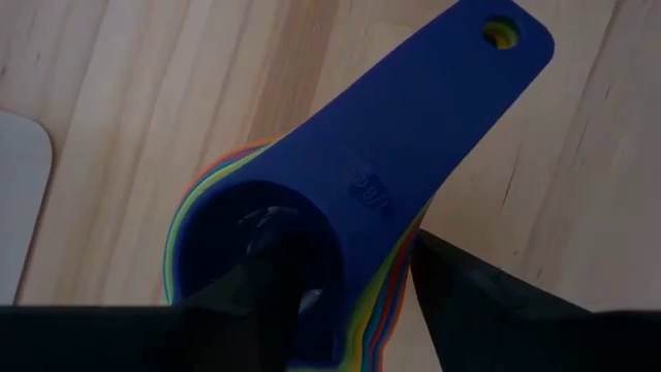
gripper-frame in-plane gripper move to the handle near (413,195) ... 0.9 cm right, 2.7 cm up.
